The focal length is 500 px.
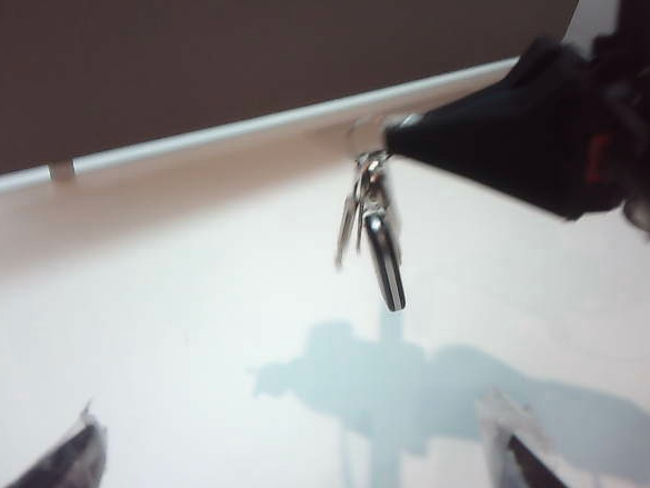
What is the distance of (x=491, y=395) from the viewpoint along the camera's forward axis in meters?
0.399

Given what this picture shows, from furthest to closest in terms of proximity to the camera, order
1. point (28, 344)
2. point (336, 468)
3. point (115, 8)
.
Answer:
point (115, 8) > point (28, 344) > point (336, 468)

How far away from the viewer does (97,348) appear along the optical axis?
0.388 meters

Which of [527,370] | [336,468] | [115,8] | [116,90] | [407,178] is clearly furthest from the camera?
[407,178]

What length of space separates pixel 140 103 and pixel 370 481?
43.9 cm

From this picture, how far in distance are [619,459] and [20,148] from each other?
58.2cm

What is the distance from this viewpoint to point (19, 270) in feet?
1.439

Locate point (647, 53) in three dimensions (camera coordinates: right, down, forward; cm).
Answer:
(11.2, -6.6, 17.2)

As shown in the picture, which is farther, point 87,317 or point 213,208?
point 213,208

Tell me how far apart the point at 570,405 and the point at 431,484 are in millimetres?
144

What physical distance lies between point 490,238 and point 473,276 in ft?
0.250

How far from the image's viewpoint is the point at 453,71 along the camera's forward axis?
2.952 feet

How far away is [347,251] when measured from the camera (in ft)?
1.690

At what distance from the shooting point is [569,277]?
0.528 metres

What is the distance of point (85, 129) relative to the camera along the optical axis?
20.77 inches

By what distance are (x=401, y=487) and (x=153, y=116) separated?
0.452 meters

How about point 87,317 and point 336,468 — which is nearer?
point 336,468

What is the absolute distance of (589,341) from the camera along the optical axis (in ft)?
1.504

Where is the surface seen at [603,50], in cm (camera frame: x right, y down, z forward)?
(10.9, -7.5, 19.4)

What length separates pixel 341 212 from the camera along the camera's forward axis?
56.7 cm

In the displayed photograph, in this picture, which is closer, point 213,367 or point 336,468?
point 336,468

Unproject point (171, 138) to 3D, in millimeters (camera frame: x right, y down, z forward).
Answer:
(-180, -125, 602)

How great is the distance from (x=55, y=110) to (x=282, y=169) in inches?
9.62
